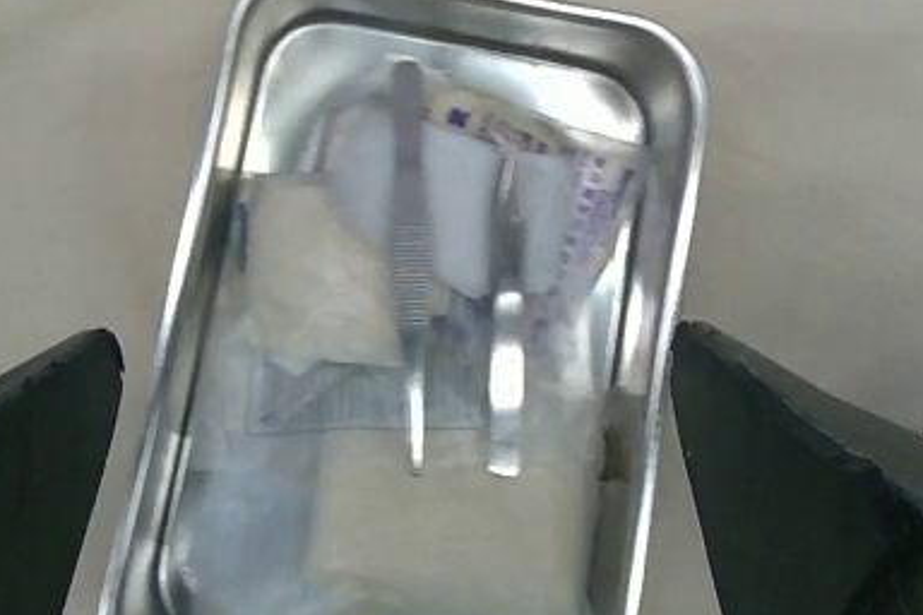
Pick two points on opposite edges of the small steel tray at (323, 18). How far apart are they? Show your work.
True size ≈ 16.9 cm
Edge pixels: (161, 325), (659, 408)
Size in pixels = √((659 − 161)² + (408 − 325)²) = 505 px
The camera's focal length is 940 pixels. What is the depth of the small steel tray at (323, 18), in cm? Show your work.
Distance from the camera = focal length × true size ÷ size in pixels = 940 × 16.9 ÷ 505 = 31.5 cm
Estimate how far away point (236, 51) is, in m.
0.333
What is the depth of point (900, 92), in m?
0.359
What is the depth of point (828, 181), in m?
0.352
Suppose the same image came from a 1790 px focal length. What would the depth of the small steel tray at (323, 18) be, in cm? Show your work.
Distance from the camera = focal length × true size ÷ size in pixels = 1790 × 16.9 ÷ 505 = 59.9 cm
